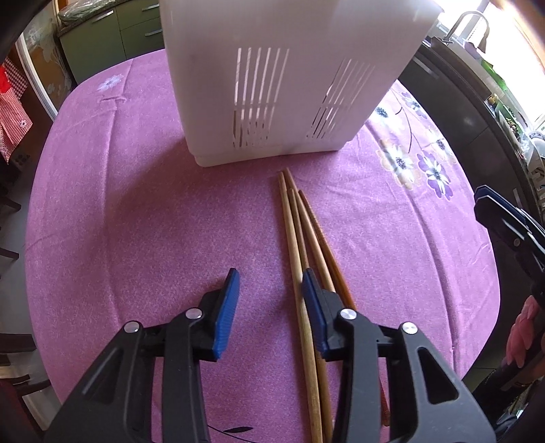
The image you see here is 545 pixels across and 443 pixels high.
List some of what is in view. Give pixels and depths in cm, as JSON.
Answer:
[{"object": "white slotted utensil holder", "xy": [282, 82], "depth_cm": 9.0}]

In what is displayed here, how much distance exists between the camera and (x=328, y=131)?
0.142 m

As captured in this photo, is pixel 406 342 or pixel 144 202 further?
pixel 144 202

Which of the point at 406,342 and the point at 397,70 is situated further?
the point at 397,70

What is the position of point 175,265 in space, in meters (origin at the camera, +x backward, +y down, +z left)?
(-0.124, 0.027, 0.061)

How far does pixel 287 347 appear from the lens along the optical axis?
11.8 centimetres

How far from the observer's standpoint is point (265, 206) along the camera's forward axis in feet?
0.484

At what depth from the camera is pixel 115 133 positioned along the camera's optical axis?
0.150m

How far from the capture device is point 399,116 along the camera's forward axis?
22.9 centimetres

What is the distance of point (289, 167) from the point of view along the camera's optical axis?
16.3 centimetres

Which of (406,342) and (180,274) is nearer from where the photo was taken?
(406,342)

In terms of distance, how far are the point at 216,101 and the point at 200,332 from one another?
107mm

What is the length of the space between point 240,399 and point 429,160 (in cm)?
32.1

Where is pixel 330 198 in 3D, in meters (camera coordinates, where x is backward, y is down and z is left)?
(-0.159, -0.020, -0.047)

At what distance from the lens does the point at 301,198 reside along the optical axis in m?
0.154

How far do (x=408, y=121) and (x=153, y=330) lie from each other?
1.163 ft

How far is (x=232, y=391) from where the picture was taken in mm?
102

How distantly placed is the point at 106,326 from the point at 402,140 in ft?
1.134
